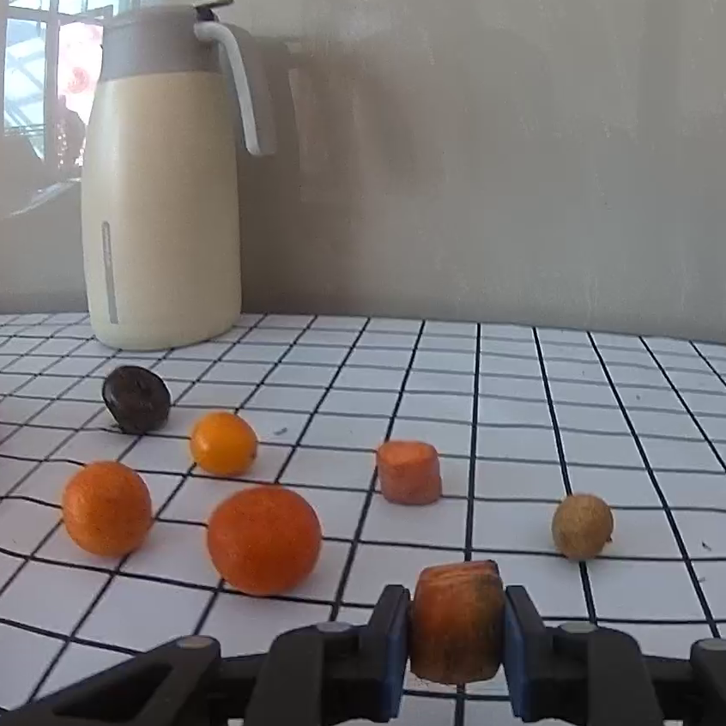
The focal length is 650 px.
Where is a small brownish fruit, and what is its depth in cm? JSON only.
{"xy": [581, 524], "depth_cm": 25.2}
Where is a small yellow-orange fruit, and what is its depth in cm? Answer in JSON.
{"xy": [222, 442], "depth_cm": 29.5}
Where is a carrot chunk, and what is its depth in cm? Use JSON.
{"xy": [456, 621], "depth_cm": 12.4}
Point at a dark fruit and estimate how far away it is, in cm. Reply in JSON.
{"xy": [135, 400], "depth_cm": 32.9}
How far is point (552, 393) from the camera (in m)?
0.423
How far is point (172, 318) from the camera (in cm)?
45.4
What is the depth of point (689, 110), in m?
0.484
